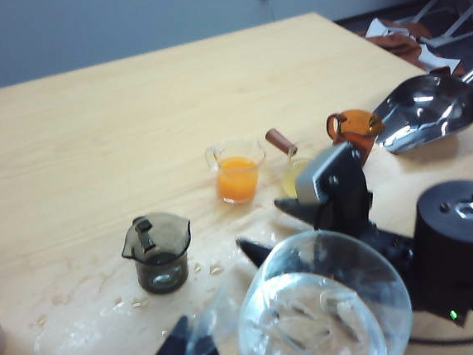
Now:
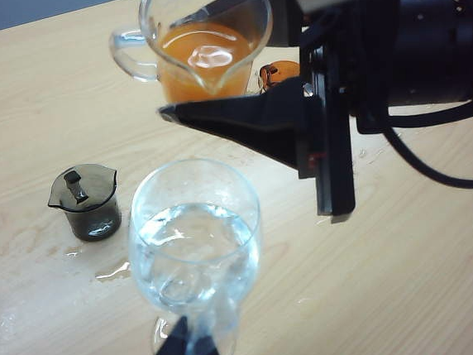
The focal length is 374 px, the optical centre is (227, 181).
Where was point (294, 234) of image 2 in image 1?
hidden
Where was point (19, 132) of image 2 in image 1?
[86, 174]
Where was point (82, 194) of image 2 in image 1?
[150, 243]
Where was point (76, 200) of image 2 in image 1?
[144, 249]
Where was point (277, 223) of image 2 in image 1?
hidden
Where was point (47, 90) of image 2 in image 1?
[113, 132]
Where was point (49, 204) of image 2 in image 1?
[123, 255]
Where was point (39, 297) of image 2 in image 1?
[104, 354]
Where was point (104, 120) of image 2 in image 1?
[168, 164]
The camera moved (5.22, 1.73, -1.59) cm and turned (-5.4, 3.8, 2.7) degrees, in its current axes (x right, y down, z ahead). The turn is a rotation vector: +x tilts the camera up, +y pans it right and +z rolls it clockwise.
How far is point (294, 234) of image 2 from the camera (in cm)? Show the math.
Match in image 1: hidden, so can't triangulate
Estimated depth ≈ 41.4 cm
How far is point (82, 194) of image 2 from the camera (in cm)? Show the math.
Match in image 1: (150, 243)
Lens distortion: small
Without the rotation = (150, 243) rotated by (5.4, -3.8, -2.7) degrees = (127, 212)
Shift in x = 127 - 82 = 45 px
Pixels from centre = 127 - 227 = -100 px
Depth = (focal length × move right - pixels from centre × move ahead) / shift = (374 × 5.22 - (-100) × (-1.59)) / 45 = (1952.28 - 159) / 45 = 1793.28 / 45 = 39.9 cm
